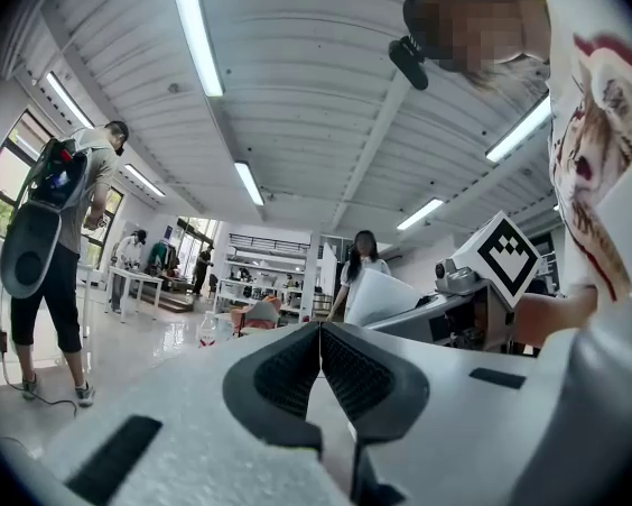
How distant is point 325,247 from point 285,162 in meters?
3.407

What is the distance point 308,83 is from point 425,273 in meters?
5.377

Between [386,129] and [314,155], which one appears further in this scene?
[314,155]

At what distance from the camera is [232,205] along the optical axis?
4.022 meters

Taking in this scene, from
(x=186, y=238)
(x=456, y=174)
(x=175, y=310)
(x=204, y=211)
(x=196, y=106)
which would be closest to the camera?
(x=196, y=106)

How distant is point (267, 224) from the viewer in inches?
177.76

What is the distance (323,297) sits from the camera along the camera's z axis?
17.282ft

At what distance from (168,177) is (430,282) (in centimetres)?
725.0

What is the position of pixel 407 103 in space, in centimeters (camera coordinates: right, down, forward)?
(96.5, -155.1, 126.0)

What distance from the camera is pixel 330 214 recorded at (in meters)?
4.048

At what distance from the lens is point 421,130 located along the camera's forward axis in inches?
60.47

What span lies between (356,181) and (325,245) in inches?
123.05

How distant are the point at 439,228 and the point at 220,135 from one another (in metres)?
5.057

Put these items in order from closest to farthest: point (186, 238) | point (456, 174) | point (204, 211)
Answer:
point (456, 174) < point (204, 211) < point (186, 238)

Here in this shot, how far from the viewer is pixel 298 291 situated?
3.773 metres

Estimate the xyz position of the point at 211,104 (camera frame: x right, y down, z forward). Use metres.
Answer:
(-1.135, -1.561, 1.251)

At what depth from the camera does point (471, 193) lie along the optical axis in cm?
221.3

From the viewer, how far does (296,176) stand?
9.088 ft

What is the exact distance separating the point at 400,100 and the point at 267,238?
4460 mm

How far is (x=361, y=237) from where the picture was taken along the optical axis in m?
1.647

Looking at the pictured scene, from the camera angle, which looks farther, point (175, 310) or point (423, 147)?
point (175, 310)

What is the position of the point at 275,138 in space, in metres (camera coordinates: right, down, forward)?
(-0.561, -1.543, 1.969)

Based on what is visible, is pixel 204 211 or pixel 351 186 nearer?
pixel 351 186
